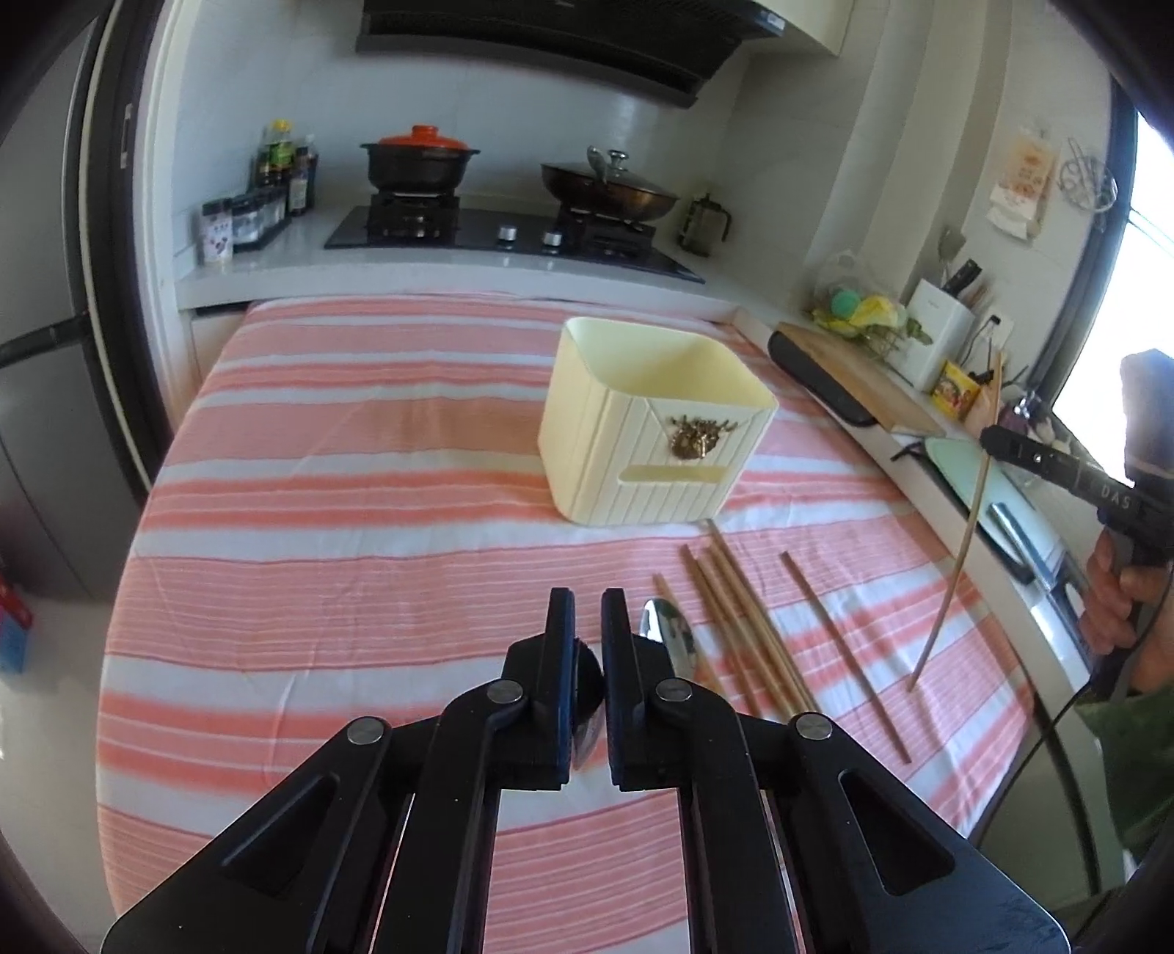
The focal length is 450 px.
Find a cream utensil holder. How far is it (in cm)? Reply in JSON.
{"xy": [654, 419], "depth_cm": 30.0}
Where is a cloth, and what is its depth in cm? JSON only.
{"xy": [352, 531], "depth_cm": 29.8}
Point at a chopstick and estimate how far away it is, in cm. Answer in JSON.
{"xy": [792, 568], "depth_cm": 38.3}
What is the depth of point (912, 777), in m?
0.233
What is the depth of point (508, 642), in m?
0.272
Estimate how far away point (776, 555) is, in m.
0.392
